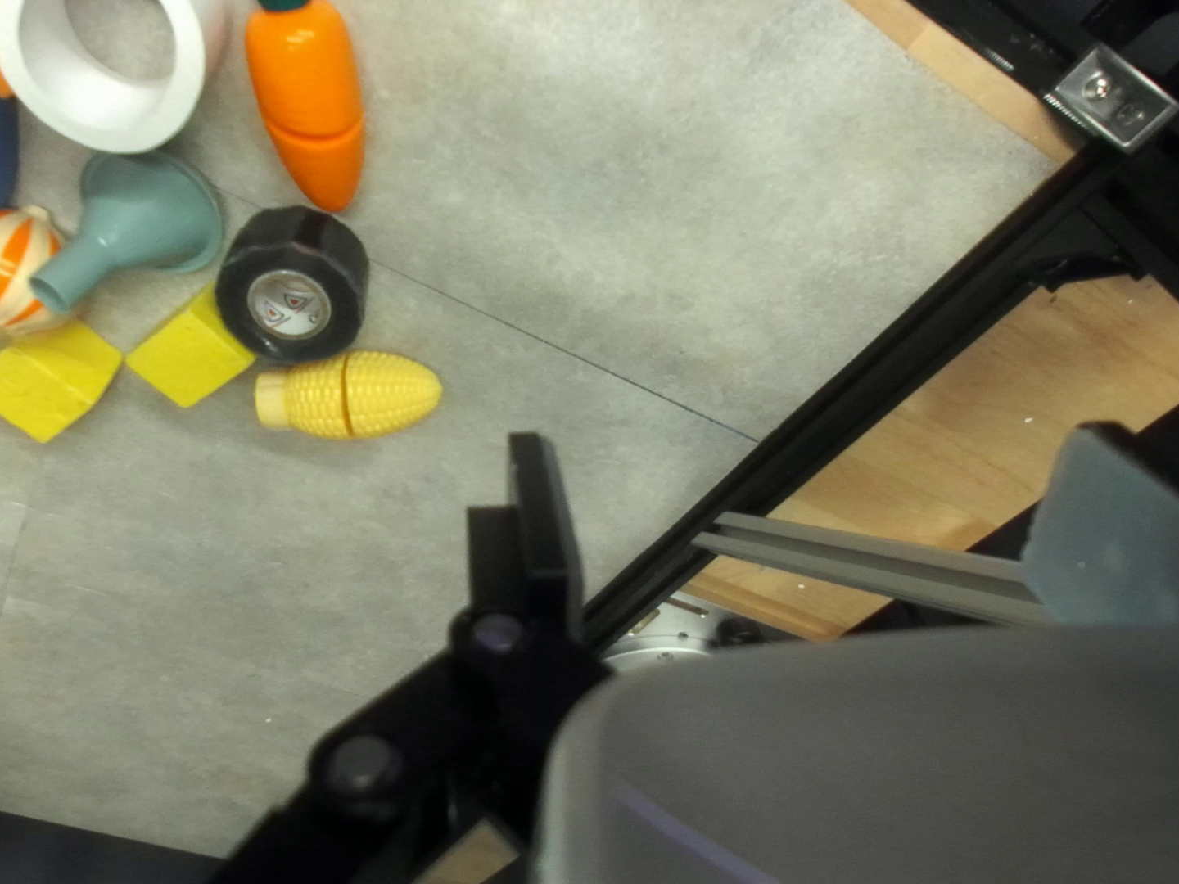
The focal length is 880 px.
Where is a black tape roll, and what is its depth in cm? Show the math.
Position in the image: (295, 265)
Opposite edges: (222, 266), (363, 302)
Apparent size = √((363 - 222)² + (302 - 266)²) = 146 px
Physical size ≈ 5.3 cm
Distance = focal length · physical size / apparent size = 880 · 5.3 / 146 = 31.9 cm
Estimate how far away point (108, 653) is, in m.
0.555
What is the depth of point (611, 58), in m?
0.299
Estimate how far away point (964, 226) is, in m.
0.337
